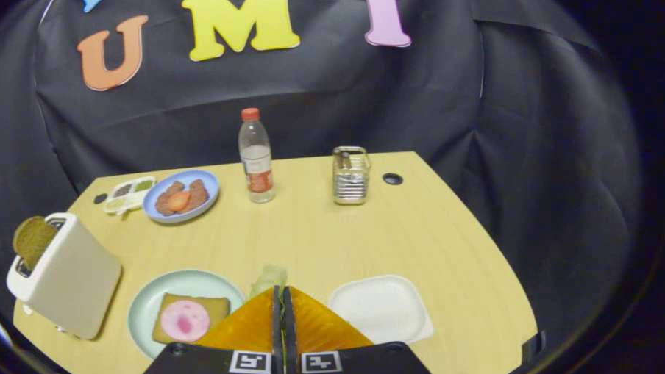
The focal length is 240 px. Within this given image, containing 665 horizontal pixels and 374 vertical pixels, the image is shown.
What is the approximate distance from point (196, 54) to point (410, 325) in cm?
93.5

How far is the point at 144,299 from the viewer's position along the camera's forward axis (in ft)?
0.79

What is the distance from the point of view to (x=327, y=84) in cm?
71.0

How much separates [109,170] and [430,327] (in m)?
1.13

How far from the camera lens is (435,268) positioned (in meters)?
0.38

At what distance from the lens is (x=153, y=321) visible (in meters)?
0.22

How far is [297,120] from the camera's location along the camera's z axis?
29.99 inches

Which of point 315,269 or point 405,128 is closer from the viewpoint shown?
point 315,269

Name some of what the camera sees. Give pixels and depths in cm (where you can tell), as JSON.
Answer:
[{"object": "small white divided dish", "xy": [129, 195], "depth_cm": 47.6}, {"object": "red cap", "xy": [251, 115], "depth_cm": 40.8}, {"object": "white toaster", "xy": [67, 277]}, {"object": "round pale green plate", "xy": [148, 299], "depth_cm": 24.7}, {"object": "blue round plate", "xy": [182, 196], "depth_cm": 48.3}, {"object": "white square tray", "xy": [382, 307], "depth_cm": 30.3}]

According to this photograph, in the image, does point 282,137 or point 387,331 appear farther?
point 282,137

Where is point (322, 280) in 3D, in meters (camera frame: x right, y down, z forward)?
(-0.011, 0.172, 0.355)

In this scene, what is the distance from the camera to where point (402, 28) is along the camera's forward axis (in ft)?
1.99

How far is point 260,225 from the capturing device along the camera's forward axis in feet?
1.53

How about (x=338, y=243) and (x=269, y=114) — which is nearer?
(x=338, y=243)

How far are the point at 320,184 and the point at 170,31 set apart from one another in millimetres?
759

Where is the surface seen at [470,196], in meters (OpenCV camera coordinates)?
(0.612, 0.046, 0.908)

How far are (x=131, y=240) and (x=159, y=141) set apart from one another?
47.0cm

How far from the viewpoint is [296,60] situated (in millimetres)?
641
